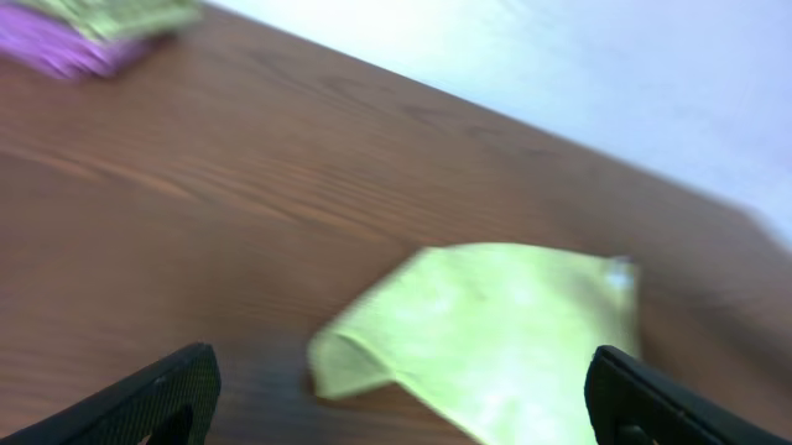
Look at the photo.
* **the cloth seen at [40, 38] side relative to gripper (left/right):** left
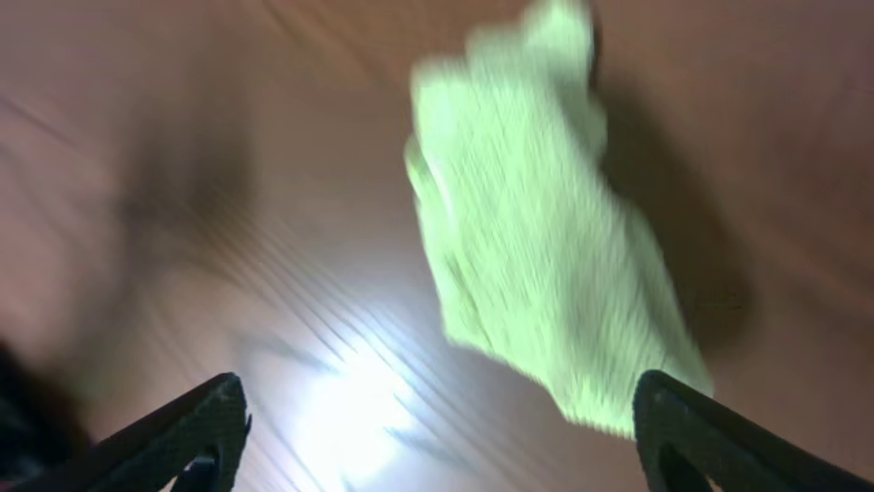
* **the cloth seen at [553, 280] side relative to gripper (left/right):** right
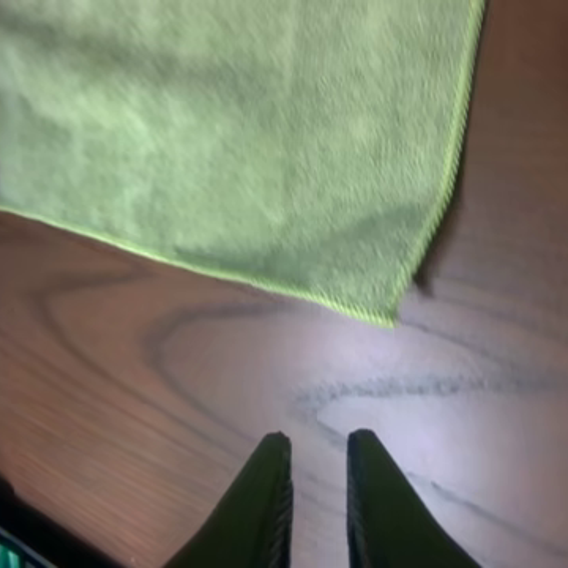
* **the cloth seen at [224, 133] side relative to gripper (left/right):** left
